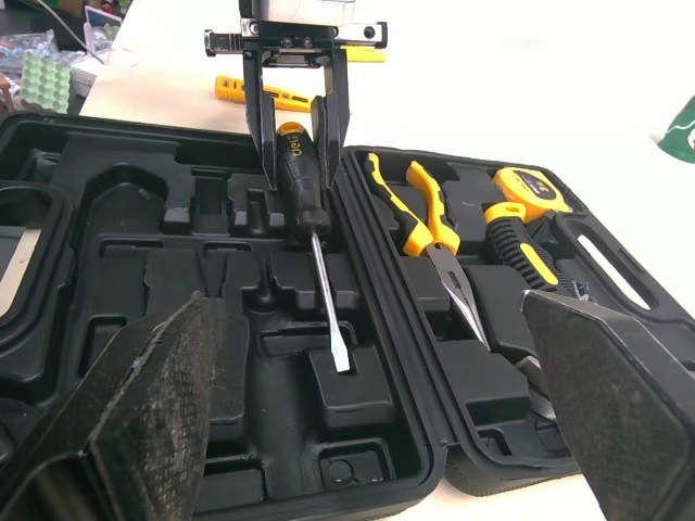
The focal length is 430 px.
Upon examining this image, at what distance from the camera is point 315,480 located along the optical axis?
6.04 inches

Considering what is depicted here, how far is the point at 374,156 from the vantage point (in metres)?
0.304

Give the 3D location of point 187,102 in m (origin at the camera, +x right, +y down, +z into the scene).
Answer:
(-0.139, -0.134, 0.361)

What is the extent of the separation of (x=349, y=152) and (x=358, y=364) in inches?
6.57

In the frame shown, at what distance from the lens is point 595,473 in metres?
0.072

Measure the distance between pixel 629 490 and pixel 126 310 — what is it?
18.4 centimetres

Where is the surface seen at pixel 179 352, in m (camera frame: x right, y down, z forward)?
(-0.029, 0.016, 0.072)

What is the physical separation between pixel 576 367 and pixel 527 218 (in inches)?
10.10

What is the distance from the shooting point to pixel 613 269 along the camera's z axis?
0.953ft

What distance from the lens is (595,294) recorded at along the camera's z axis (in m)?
0.253

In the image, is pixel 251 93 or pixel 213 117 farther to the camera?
pixel 213 117

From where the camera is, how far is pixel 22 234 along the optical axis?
20.9 cm

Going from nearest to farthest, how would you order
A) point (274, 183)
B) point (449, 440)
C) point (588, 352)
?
point (588, 352)
point (449, 440)
point (274, 183)

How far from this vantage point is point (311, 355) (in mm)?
180

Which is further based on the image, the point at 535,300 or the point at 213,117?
the point at 213,117

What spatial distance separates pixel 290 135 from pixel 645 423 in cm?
23.9

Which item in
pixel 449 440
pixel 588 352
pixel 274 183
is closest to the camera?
pixel 588 352

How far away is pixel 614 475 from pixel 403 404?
0.350 ft

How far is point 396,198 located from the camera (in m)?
0.274

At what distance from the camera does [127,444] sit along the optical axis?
0.055 meters

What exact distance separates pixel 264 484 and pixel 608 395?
122mm

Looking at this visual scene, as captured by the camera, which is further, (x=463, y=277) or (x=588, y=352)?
(x=463, y=277)

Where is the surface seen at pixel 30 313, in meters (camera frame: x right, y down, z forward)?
(-0.123, 0.021, 0.162)
